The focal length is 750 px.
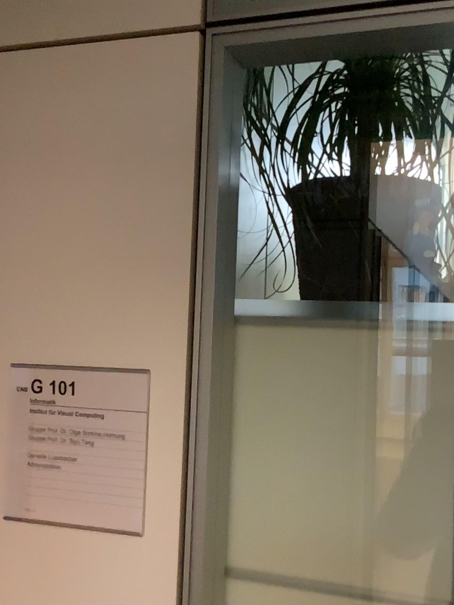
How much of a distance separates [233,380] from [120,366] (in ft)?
0.55

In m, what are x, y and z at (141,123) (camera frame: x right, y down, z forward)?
(-0.11, -0.24, 1.01)

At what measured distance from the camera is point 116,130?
1.02 metres

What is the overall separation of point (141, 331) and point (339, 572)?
1.35 ft

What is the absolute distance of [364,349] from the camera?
3.28 ft

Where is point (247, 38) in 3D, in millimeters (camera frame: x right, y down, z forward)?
(27, -341, 971)

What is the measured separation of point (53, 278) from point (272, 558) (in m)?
0.49

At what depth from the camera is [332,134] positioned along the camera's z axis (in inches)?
47.0

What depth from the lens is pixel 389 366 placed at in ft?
3.23

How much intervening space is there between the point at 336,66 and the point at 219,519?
731 mm

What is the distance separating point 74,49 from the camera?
3.45 feet

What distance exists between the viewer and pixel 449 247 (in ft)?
3.73

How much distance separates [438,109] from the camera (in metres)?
1.27

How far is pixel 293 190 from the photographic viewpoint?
4.08 feet

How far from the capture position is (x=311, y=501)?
1.01m

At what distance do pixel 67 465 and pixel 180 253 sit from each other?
325mm

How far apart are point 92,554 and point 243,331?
0.36m

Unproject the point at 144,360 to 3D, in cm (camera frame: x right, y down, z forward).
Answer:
(-11, 8, 99)
